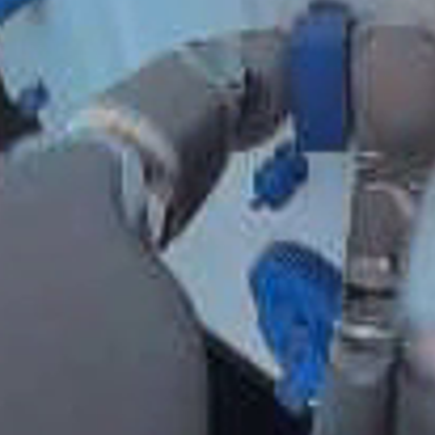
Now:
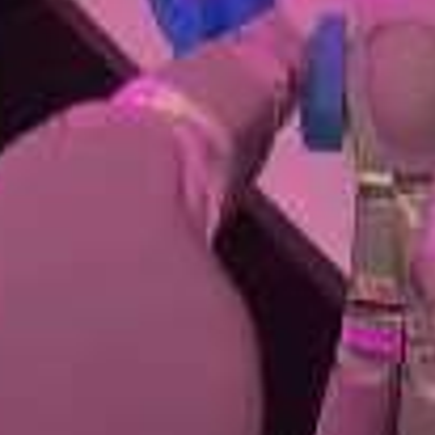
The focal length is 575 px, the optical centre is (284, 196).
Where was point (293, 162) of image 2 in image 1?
out of view
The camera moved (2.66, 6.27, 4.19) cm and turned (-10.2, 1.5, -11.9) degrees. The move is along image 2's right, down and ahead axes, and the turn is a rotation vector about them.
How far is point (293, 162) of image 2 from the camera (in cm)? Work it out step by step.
Match in image 1: out of view, so can't triangulate
Depth ≈ 21.3 cm
